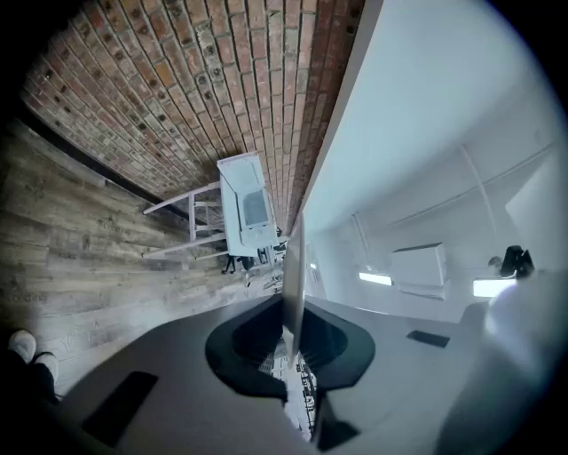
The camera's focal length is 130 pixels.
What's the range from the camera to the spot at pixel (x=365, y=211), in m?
2.68

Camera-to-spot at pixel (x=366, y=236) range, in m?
2.72

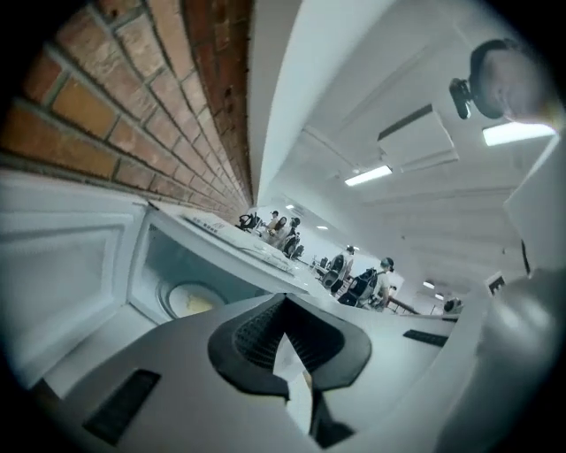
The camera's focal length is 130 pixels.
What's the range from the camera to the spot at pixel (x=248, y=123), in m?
0.52

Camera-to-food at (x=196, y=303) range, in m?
0.29

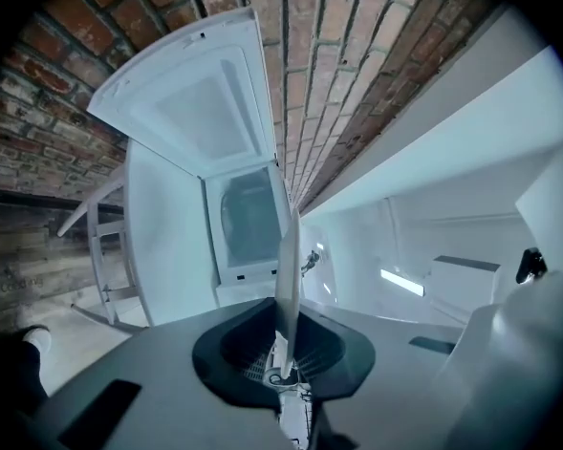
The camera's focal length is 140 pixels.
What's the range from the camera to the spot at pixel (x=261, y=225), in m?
0.42

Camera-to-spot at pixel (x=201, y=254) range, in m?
0.35

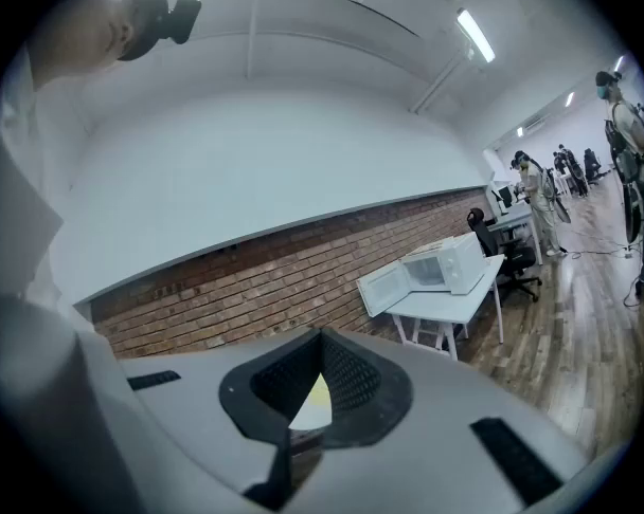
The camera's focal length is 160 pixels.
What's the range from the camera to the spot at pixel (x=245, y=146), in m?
0.81

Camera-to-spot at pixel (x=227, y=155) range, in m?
0.77

